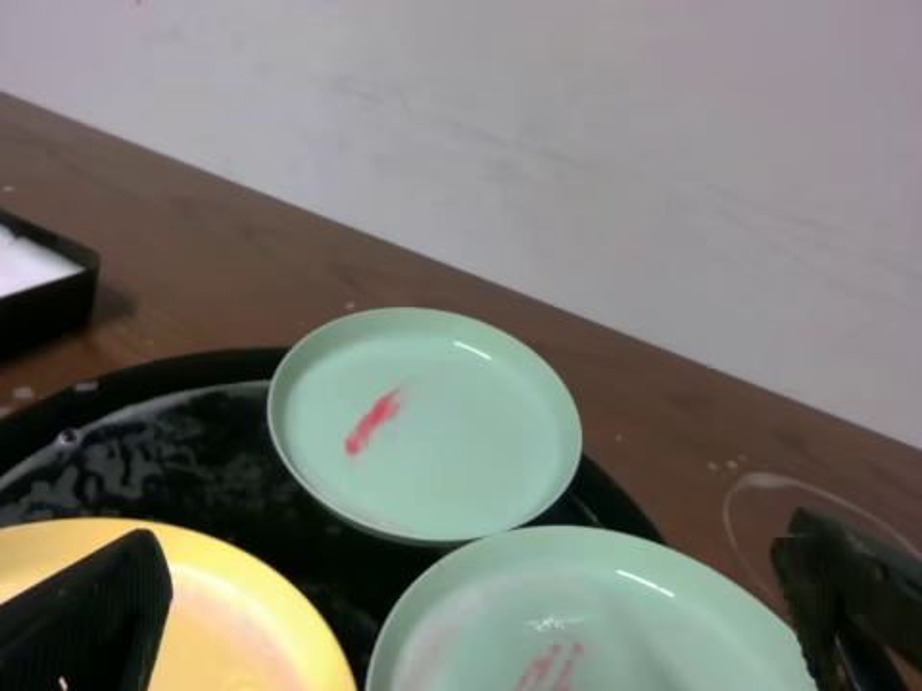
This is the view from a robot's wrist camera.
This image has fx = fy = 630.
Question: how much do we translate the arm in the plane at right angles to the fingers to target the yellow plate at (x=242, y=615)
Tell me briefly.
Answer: Move the gripper 0.088 m left and 0.136 m down.

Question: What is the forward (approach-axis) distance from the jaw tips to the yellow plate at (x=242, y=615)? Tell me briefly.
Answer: 0.113 m along the approach axis.

